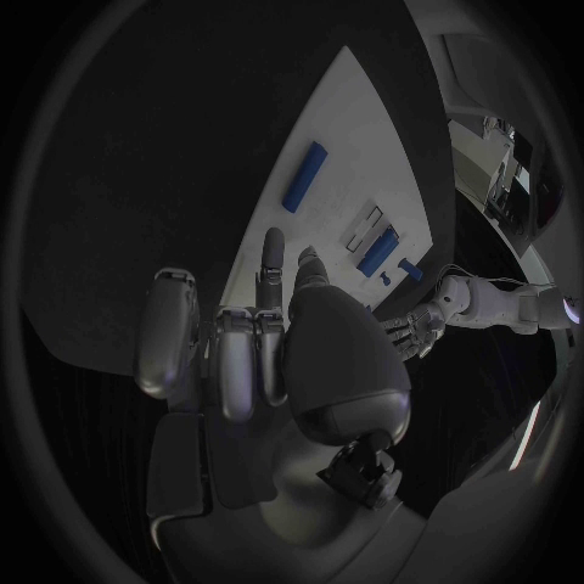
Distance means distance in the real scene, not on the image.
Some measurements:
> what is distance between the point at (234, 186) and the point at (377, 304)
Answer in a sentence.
The segment joining the point at (234, 186) and the point at (377, 304) has a length of 39.3 cm.
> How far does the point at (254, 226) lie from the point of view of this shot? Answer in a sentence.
The range from the camera to the point at (254, 226) is 14.9 cm.
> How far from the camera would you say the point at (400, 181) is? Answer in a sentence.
In camera coordinates, the point at (400, 181) has a depth of 16.3 cm.
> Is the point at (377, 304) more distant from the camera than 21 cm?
yes
